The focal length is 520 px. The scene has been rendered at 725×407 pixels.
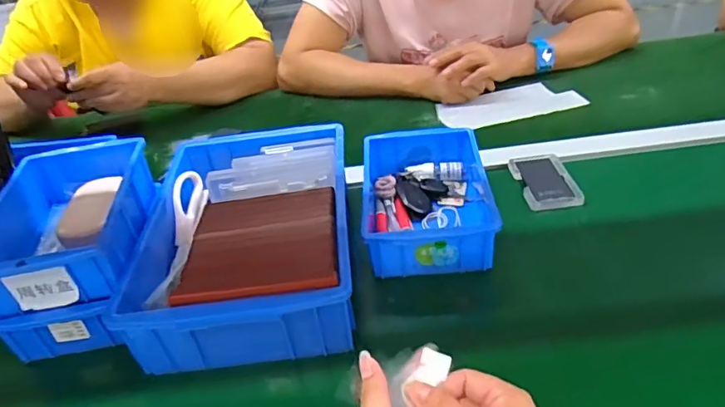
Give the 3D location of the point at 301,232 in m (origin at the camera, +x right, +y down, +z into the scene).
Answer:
(-0.059, 0.028, 0.505)

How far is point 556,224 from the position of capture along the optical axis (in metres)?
0.59

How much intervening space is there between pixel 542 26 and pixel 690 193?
1.463 feet

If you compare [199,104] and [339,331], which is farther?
[199,104]

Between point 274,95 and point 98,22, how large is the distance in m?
0.39

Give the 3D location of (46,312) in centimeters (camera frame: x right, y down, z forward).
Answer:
(-29.3, 10.1, 48.4)

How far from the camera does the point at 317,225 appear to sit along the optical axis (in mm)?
509

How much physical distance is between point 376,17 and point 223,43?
29.5cm

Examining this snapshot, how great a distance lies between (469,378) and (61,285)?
35.6 cm

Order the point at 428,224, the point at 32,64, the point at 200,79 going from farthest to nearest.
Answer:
1. the point at 200,79
2. the point at 32,64
3. the point at 428,224

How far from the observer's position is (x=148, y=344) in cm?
44.2

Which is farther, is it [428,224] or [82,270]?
[428,224]

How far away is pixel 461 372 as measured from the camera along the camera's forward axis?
371mm

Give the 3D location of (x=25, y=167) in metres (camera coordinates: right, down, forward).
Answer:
(-0.370, -0.040, 0.575)

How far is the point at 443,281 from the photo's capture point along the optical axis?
542 mm

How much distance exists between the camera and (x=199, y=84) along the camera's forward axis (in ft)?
3.00

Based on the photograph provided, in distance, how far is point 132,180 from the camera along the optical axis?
0.55m

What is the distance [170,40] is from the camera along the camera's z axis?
1.02 m

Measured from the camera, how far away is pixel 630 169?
30.54 inches

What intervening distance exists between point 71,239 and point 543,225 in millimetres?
502

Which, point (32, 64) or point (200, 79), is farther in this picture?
point (200, 79)

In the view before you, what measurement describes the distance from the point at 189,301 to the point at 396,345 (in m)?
0.19

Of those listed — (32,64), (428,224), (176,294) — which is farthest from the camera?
(32,64)
